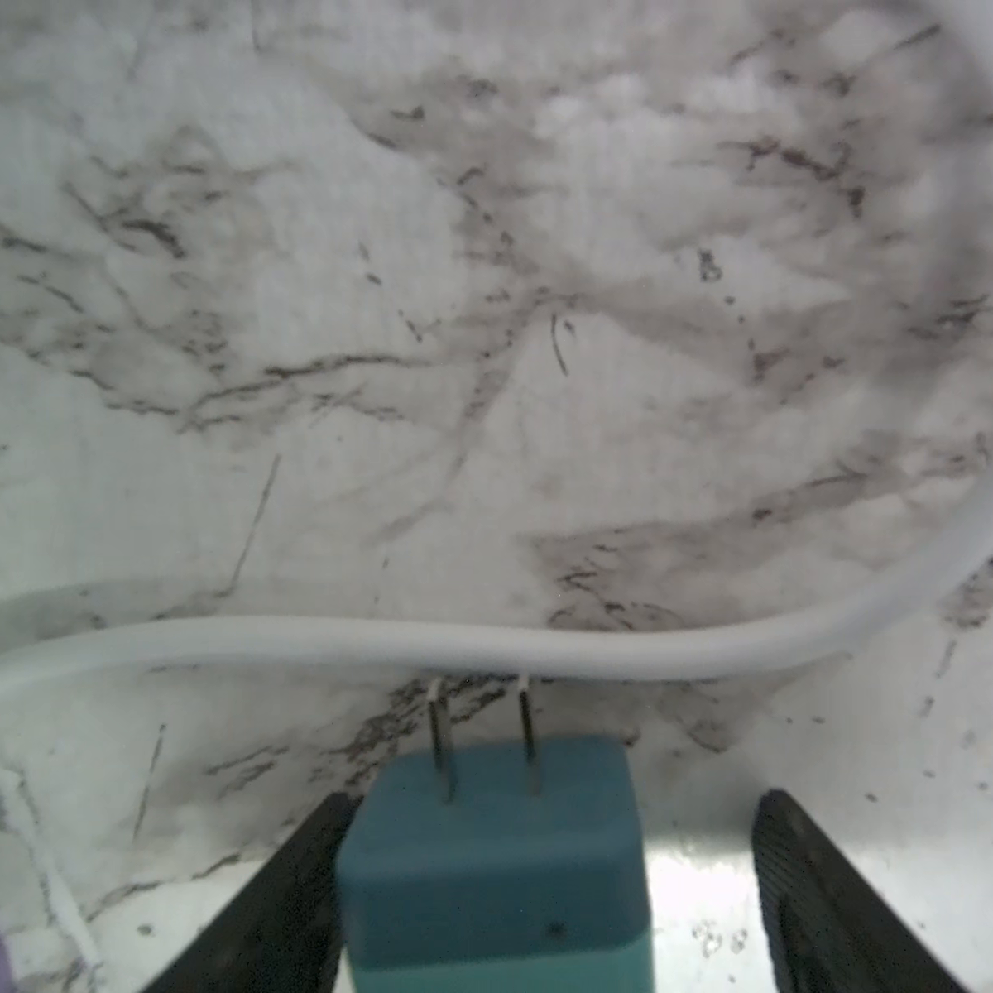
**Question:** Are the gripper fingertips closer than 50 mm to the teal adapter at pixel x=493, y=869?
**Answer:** Yes

